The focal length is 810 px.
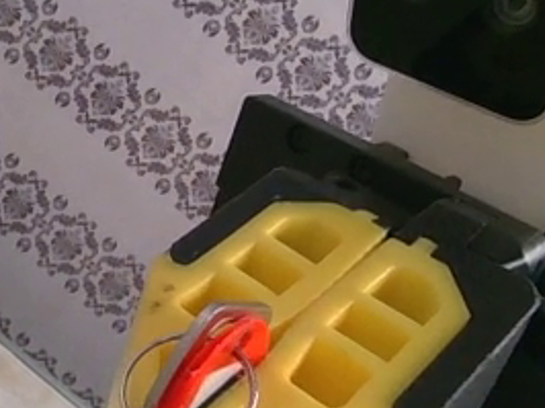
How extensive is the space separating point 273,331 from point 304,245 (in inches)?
1.01

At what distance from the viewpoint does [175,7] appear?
681 mm

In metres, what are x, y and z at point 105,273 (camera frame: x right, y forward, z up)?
(-0.157, 0.746, -0.066)

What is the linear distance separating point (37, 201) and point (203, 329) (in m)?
0.650

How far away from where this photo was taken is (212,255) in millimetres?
141

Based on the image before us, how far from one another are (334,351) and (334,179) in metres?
0.051

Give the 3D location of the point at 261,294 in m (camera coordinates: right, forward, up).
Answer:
(-0.002, 0.136, -0.015)

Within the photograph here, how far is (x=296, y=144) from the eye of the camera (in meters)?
0.183

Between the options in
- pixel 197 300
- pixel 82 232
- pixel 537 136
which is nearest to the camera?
pixel 197 300

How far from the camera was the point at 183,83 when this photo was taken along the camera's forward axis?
2.295ft

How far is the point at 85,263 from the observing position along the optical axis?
0.743 m

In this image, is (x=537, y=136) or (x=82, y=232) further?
(x=82, y=232)

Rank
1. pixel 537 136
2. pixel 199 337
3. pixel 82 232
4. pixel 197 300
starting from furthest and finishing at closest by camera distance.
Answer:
pixel 82 232 > pixel 537 136 > pixel 197 300 > pixel 199 337

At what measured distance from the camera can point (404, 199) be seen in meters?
0.171

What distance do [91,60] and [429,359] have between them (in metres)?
0.609

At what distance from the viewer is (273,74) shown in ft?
2.297

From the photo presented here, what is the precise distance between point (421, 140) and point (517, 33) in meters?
0.041

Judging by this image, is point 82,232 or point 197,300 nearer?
point 197,300

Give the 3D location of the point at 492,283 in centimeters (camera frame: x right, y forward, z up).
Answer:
(3.6, 14.5, -1.3)

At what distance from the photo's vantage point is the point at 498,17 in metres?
0.146

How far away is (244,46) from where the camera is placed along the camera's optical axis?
692 mm

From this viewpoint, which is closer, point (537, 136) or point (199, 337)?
point (199, 337)

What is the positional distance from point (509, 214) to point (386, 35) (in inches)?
1.88
